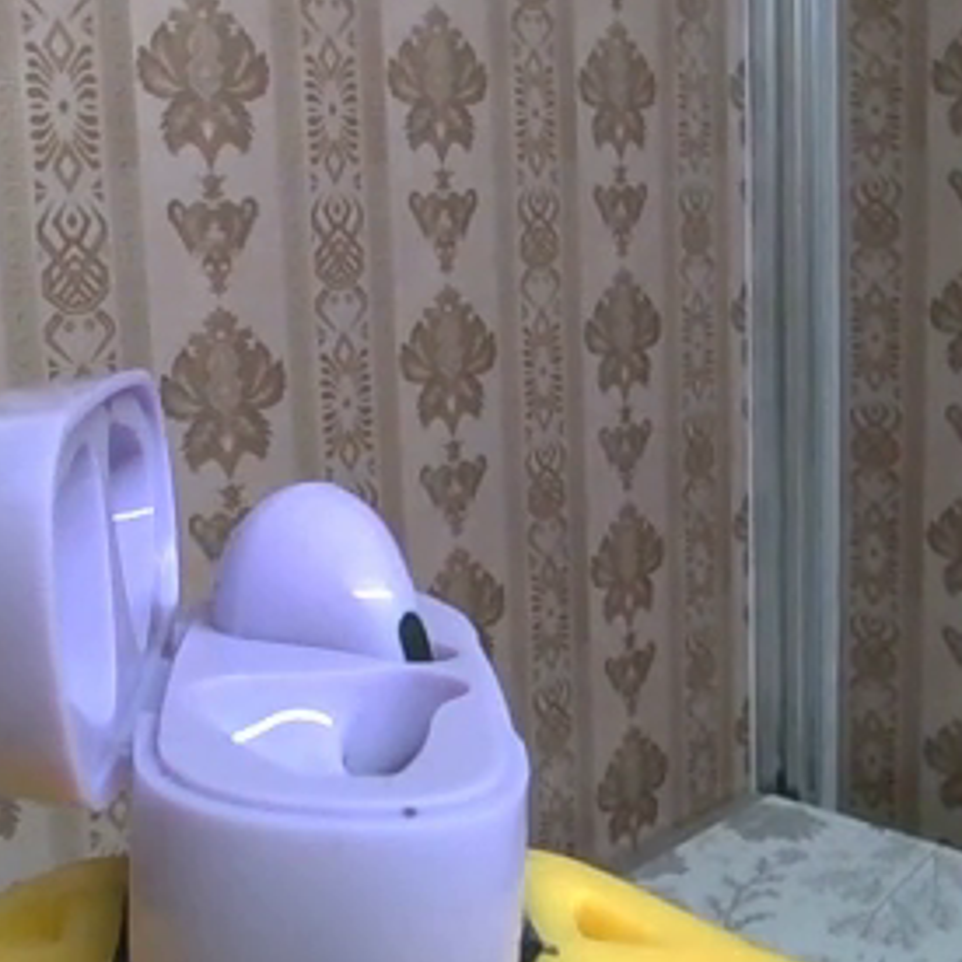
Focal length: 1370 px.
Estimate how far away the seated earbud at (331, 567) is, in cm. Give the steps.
Real span: about 1.2 cm
Endpoints: (229, 552), (412, 579)
Span in pixels = sqrt((412 - 229)^2 + (579 - 552)^2) = 185 px
Distance from the camera = focal length * real span / span in pixels = 1370 * 1.2 / 185 = 8.9 cm
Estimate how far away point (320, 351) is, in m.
0.637
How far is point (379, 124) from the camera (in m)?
0.650
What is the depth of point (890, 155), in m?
0.806
